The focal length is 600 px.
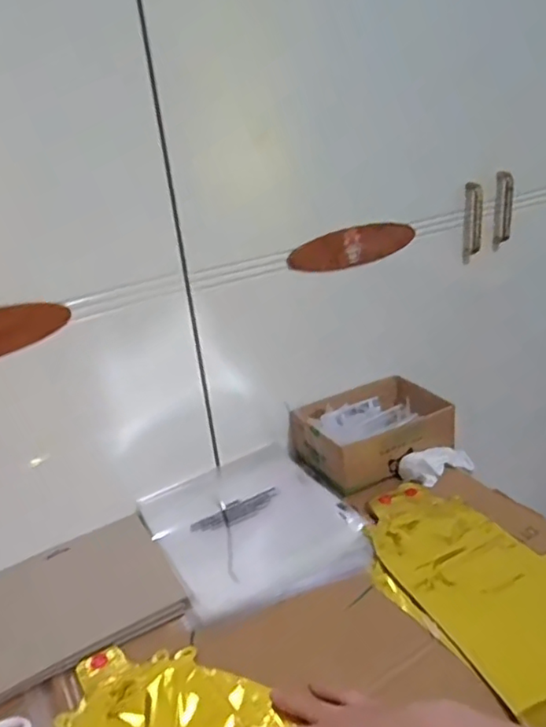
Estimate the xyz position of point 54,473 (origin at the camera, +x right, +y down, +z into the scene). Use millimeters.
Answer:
(-251, 127, 693)

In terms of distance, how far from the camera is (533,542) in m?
0.66

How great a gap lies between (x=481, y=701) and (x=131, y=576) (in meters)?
0.38

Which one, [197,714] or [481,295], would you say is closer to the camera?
[197,714]

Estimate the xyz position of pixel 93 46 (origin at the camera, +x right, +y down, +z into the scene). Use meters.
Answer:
(-0.195, -0.345, 0.658)

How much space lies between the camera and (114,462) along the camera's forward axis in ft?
2.36

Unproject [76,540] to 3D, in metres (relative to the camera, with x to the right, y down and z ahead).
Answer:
(-0.230, 0.208, 0.706)

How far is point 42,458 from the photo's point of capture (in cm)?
68.5

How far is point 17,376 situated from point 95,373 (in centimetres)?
8.1

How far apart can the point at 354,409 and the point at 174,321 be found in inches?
11.99

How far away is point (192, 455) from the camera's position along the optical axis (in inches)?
30.37

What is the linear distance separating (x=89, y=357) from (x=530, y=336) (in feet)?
3.42

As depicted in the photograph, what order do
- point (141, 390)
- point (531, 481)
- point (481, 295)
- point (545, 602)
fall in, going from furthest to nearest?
point (531, 481)
point (481, 295)
point (141, 390)
point (545, 602)

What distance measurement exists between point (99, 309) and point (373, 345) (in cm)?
108.7

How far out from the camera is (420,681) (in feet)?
1.71

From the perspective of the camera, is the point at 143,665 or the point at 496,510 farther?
the point at 496,510

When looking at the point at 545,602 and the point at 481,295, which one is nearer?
the point at 545,602

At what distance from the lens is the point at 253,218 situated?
722 millimetres

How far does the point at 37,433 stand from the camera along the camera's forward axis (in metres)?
0.68

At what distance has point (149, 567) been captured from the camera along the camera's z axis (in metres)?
0.68

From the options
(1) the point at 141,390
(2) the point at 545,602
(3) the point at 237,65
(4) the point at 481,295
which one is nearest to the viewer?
(2) the point at 545,602

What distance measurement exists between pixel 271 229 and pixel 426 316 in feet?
2.74

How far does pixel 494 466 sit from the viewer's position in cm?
164.6
